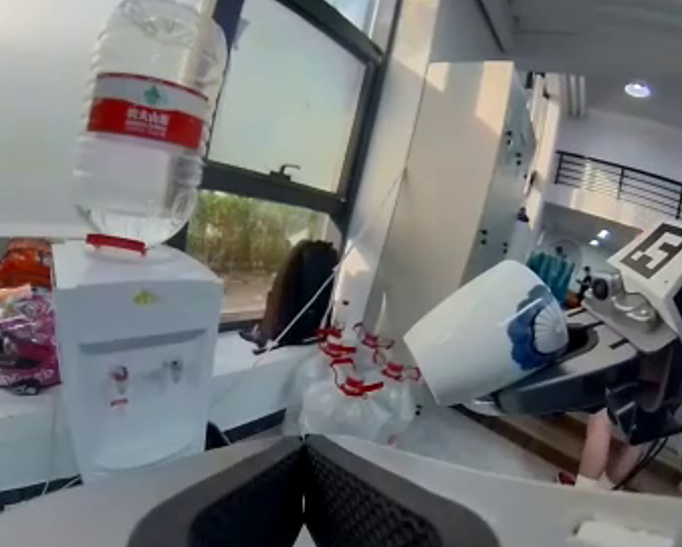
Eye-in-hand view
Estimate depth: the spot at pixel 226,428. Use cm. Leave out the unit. 110.2
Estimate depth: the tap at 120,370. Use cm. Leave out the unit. 44.9
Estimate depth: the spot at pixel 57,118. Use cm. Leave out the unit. 63.4
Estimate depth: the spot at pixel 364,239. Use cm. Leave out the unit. 162.0
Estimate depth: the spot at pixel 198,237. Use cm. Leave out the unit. 117.5
